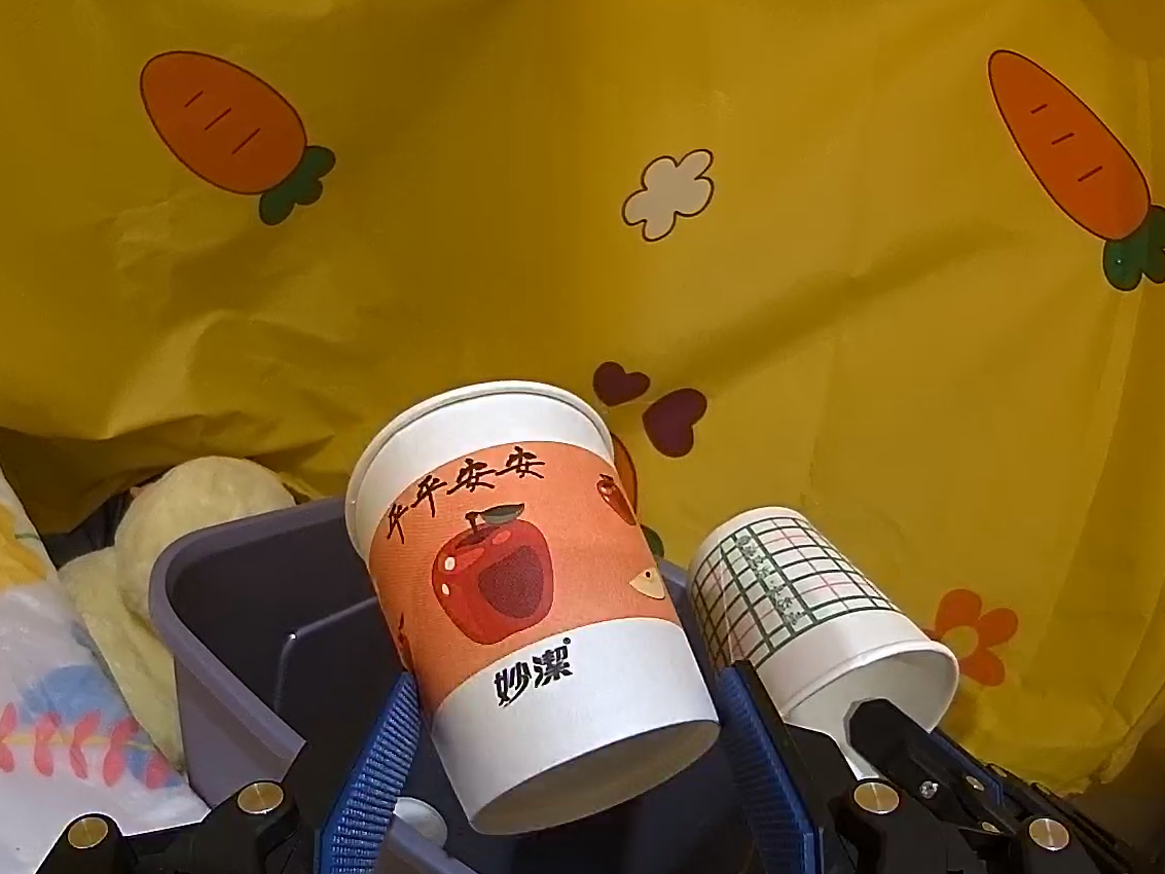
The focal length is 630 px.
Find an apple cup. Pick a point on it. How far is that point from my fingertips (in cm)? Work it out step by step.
Where the fingertips would meet: pixel (567, 687), depth ≈ 13.1 cm
Apple cup: pixel (494, 530), depth ≈ 11.3 cm
Forward = object depth - fingertip depth = 11.3 - 13.1 = -1.8 cm
Right of the fingertips ≈ -1.3 cm
Down from the fingertips ≈ -3.4 cm
Straight-line distance = √(forward² + right² + down²) = √((-1.8)² + (-1.3)² + (-3.4)²) = 4.1 cm
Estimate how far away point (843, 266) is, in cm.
32.4
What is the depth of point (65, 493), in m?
0.363
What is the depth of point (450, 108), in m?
0.384
